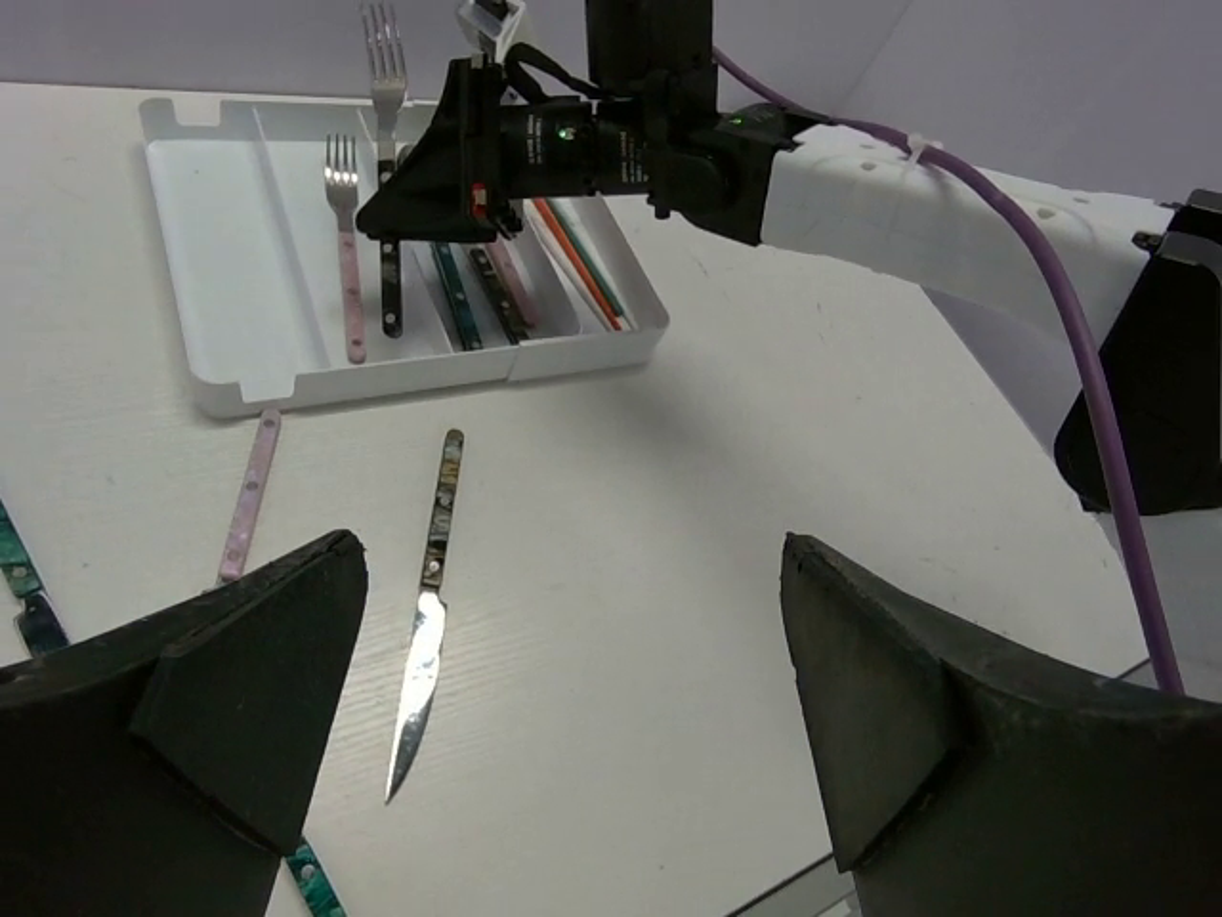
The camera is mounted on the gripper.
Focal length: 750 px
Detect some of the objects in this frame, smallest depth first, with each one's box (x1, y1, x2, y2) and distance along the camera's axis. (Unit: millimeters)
- knife: [386, 430, 464, 804]; 425 mm
- pink handle: [216, 411, 281, 586]; 427 mm
- pink handle: [340, 229, 367, 365]; 530 mm
- white cutlery tray: [141, 97, 668, 416]; 551 mm
- knife: [468, 246, 529, 346]; 579 mm
- knife: [432, 243, 483, 352]; 585 mm

